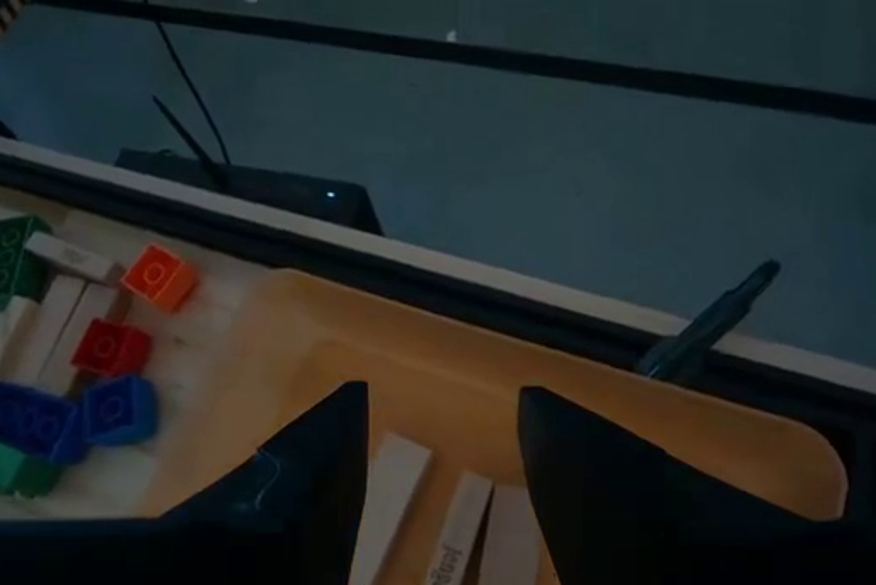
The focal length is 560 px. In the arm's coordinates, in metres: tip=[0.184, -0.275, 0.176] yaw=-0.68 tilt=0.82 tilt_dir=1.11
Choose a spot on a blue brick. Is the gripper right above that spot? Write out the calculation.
Blue brick: at (29, 418)
Going straight down, the gripper lands at: (499, 500)
Error right in the picture ≈ -0.264 m
Error up in the picture ≈ 0.047 m
Picture right, in the arm's axes = (cos(yaw), sin(yaw)) = (cos(-0.68), sin(-0.68)) = (0.778, -0.629)
Picture up, in the arm's axes = (-sin(yaw), cos(yaw)) = (0.629, 0.778)
Move = error right × picture right + error up × picture up = -0.264 × (0.778, -0.629) + 0.047 × (0.629, 0.778) = (-0.176, 0.203) m
New position = tip + move = (0.184, -0.275) + (-0.176, 0.203) = (0.008, -0.072) m
Length of the move = √((-0.176)² + 0.203²) = 0.269 m
Lined up (within 0.02 m)? 0.269 ≥ 0.02, so no
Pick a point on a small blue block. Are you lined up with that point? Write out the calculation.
Small blue block: at (121, 399)
Going straight down, the gripper lands at: (499, 500)
Error right in the picture ≈ -0.206 m
Error up in the picture ≈ 0.056 m
Picture right, in the arm's axes = (cos(yaw), sin(yaw)) = (cos(-0.68), sin(-0.68)) = (0.778, -0.629)
Picture up, in the arm's axes = (-sin(yaw), cos(yaw)) = (0.629, 0.778)
Move = error right × picture right + error up × picture up = -0.206 × (0.778, -0.629) + 0.056 × (0.629, 0.778) = (-0.125, 0.173) m
New position = tip + move = (0.184, -0.275) + (-0.125, 0.173) = (0.059, -0.102) m
Length of the move = √((-0.125)² + 0.173²) = 0.213 m
Lined up (within 0.02 m)? 0.213 ≥ 0.02, so no
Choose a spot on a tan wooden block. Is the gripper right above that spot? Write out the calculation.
Tan wooden block: at (397, 468)
Going straight down, the gripper lands at: (499, 500)
Error right in the picture ≈ -0.049 m
Error up in the picture ≈ 0.016 m
Picture right, in the arm's axes = (cos(yaw), sin(yaw)) = (cos(-0.68), sin(-0.68)) = (0.778, -0.629)
Picture up, in the arm's axes = (-sin(yaw), cos(yaw)) = (0.629, 0.778)
Move = error right × picture right + error up × picture up = -0.049 × (0.778, -0.629) + 0.016 × (0.629, 0.778) = (-0.028, 0.043) m
New position = tip + move = (0.184, -0.275) + (-0.028, 0.043) = (0.156, -0.232) m
Length of the move = √((-0.028)² + 0.043²) = 0.051 m
Lined up (within 0.02 m)? 0.051 ≥ 0.02, so no
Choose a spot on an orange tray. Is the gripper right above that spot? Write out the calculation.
Orange tray: at (321, 335)
Going straight down, the gripper lands at: (499, 500)
Error right in the picture ≈ -0.097 m
Error up in the picture ≈ 0.095 m
Picture right, in the arm's axes = (cos(yaw), sin(yaw)) = (cos(-0.68), sin(-0.68)) = (0.778, -0.629)
Picture up, in the arm's axes = (-sin(yaw), cos(yaw)) = (0.629, 0.778)
Move = error right × picture right + error up × picture up = -0.097 × (0.778, -0.629) + 0.095 × (0.629, 0.778) = (-0.016, 0.135) m
New position = tip + move = (0.184, -0.275) + (-0.016, 0.135) = (0.168, -0.140) m
Length of the move = √((-0.016)² + 0.135²) = 0.136 m
Lined up (within 0.02 m)? 0.136 ≥ 0.02, so no
